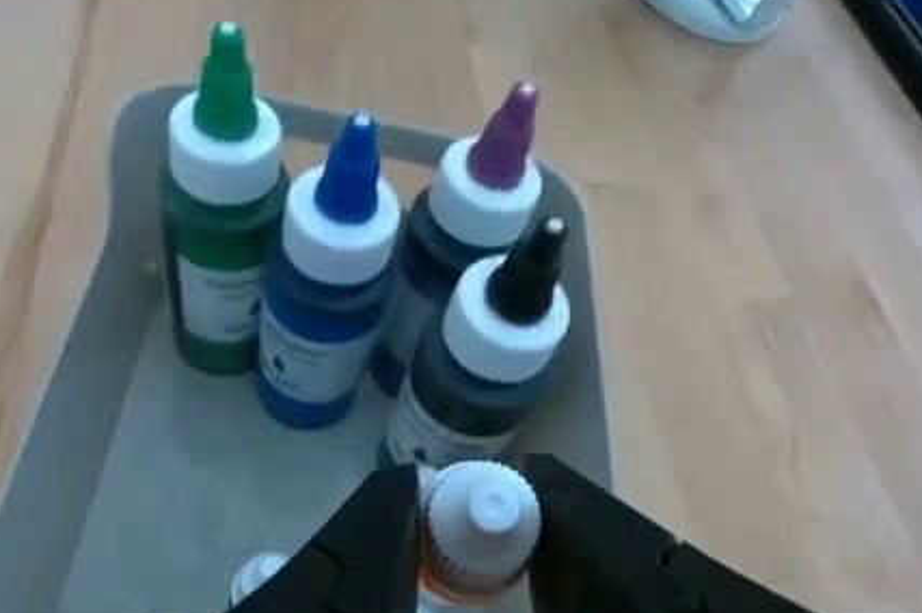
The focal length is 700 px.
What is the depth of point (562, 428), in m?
0.187
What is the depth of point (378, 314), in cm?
18.7
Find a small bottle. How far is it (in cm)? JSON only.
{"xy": [221, 173], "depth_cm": 16.7}
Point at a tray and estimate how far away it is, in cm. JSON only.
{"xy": [150, 497], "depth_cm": 21.6}
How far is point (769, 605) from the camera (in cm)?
6.2
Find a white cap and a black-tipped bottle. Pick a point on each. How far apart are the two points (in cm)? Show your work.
White cap: pixel (499, 348), depth ≈ 15.5 cm
Black-tipped bottle: pixel (476, 383), depth ≈ 16.9 cm
Gap across the image ≈ 0.9 cm
Depth gap = 16.9 − 15.5 = 1.4 cm
Total distance = √(gap across the image² + depth gap²) = √(0.9² + 1.4²) = 1.7 cm
